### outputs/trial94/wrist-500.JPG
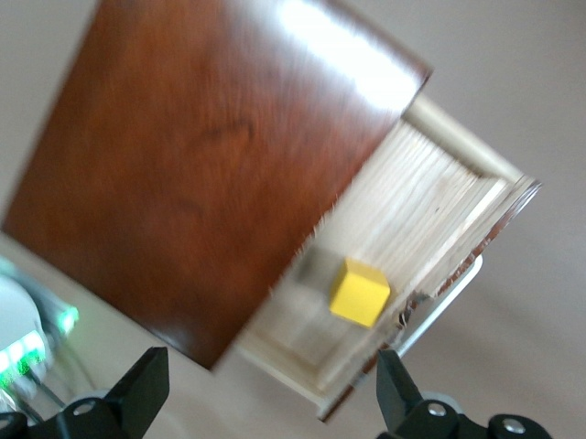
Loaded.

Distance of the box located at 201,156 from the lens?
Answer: 12 inches.
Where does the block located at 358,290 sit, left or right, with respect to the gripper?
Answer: Right.
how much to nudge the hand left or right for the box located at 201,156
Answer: 3 inches left.
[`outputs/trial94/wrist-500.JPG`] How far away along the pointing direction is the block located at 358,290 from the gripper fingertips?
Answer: 8 inches.
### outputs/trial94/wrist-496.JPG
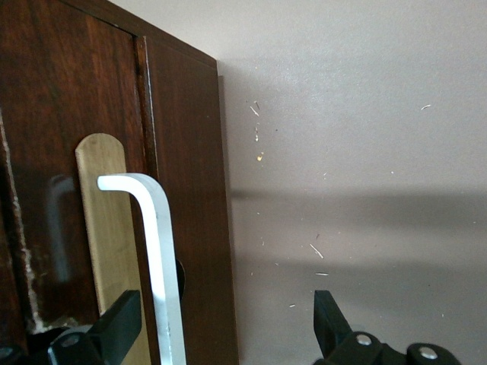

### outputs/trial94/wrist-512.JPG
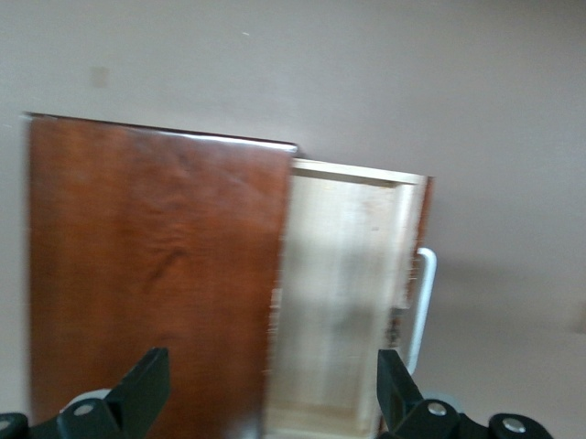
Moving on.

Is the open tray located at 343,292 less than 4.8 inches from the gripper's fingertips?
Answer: No.
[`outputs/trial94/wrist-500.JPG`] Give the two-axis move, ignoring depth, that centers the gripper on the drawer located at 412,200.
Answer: 5 inches right, 3 inches up.
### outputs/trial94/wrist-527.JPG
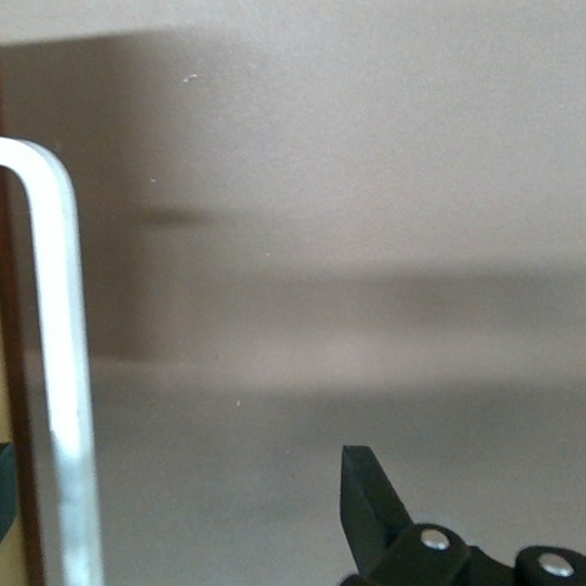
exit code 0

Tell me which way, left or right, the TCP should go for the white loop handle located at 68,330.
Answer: Left.
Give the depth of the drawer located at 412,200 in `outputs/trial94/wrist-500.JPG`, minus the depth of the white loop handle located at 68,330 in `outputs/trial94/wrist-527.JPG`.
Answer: 9 inches.
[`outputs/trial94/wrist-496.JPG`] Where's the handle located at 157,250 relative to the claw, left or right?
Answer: Left.
